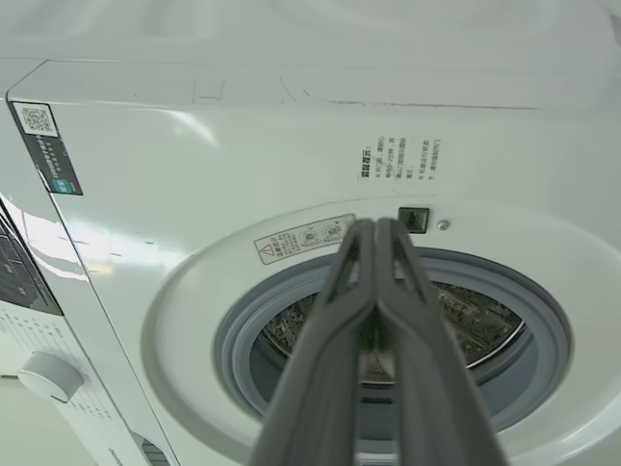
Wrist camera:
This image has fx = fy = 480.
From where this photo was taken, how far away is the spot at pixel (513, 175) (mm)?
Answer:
283 mm.
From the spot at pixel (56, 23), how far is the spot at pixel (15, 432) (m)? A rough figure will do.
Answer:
1.47 m.
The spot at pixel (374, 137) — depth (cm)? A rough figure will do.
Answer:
27 cm.
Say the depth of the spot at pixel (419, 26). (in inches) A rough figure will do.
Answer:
14 in.
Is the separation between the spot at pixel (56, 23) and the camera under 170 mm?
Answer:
No.
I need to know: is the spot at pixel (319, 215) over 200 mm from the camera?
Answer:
Yes.
